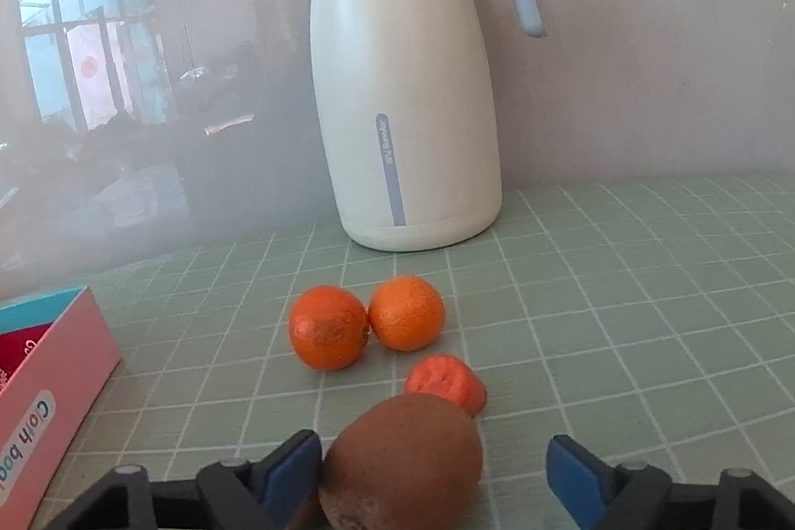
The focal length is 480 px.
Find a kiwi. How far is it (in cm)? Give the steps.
Position in the image: (406, 472)
Edge pixels: (327, 451), (476, 492)
Size in the image = sqrt((476 - 327)^2 + (492 - 451)^2) = 155 px
Physical size ≈ 4.7 cm
Depth = focal length * physical size / size in the image = 480 * 4.7 / 155 = 14.6 cm
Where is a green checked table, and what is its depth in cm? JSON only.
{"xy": [676, 342], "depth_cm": 22.4}
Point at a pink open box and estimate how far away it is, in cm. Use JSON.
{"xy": [34, 407], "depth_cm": 18.5}
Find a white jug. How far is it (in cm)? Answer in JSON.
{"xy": [406, 83], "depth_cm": 27.3}
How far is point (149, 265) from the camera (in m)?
0.40
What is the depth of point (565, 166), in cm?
42.7
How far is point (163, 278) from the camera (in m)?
0.37
